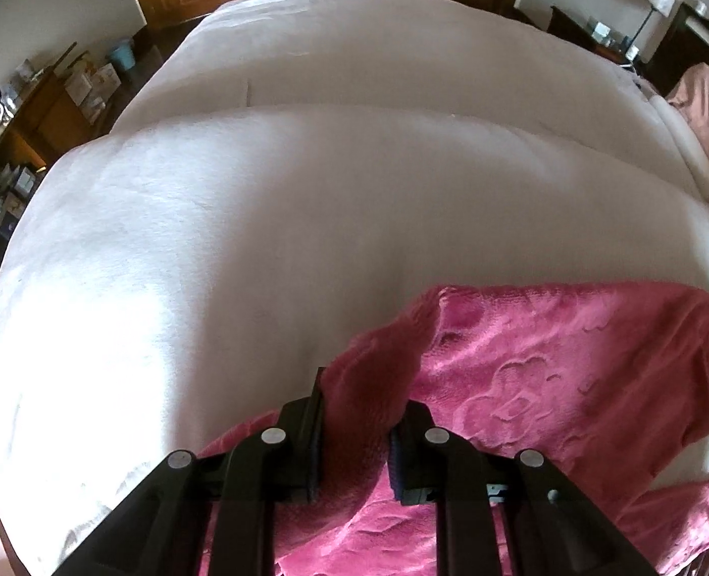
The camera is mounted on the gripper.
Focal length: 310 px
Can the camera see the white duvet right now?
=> yep
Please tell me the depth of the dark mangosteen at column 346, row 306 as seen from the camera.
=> not found
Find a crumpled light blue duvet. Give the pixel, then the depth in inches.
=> not in view
